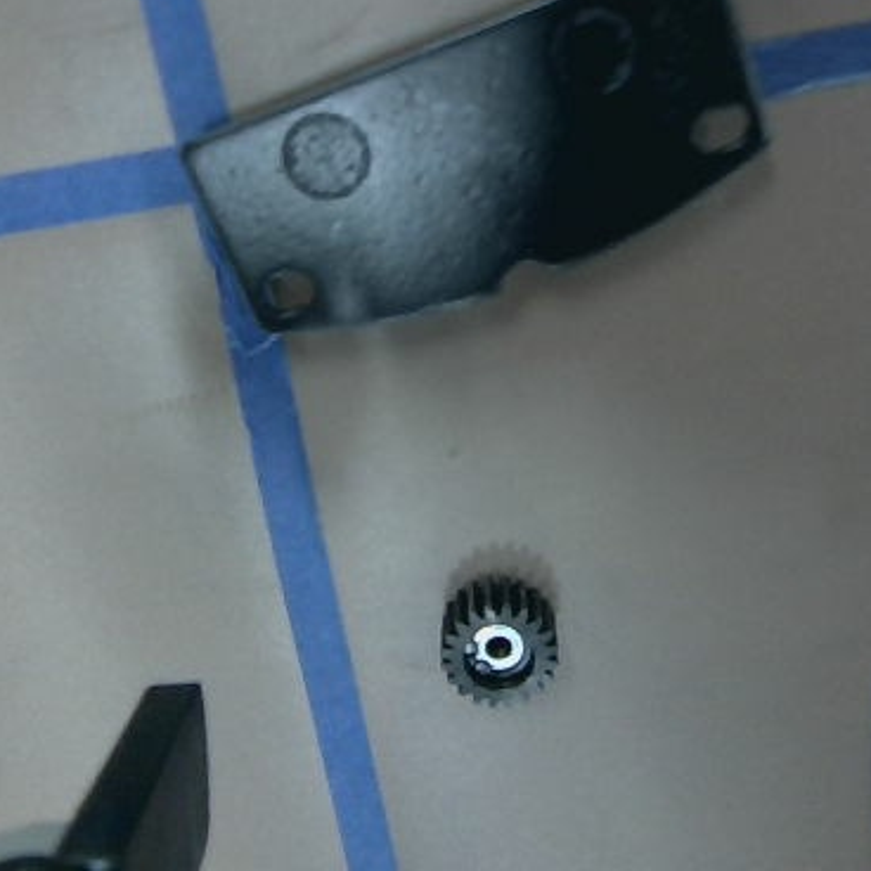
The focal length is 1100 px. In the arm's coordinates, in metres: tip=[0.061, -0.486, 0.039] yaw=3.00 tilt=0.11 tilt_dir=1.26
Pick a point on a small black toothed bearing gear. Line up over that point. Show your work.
Small black toothed bearing gear: pixel (498, 621)
Spot straight below the gripper: (521, 555)
Offset right in the image ≈ -0.004 m
Offset up in the image ≈ -0.009 m
Image right, in the arm's axes = (cos(yaw), sin(yaw)) = (cos(3.00), sin(3.00)) = (-0.990, 0.141)
Image up, in the arm's axes = (-sin(yaw), cos(yaw)) = (-0.141, -0.990)
Move = offset right * image right + offset up * image up = -0.004 * (-0.990, 0.141) + (-0.009) * (-0.141, -0.990) = (0.005, 0.008) m
New position = tip + move = (0.061, -0.486) + (0.005, 0.008) = (0.066, -0.478) m
Distance to move = sqrt(0.005^2 + 0.008^2) = 0.009 m
Lined up before the move (within 0.02 m)? 0.009 < 0.02, so yes
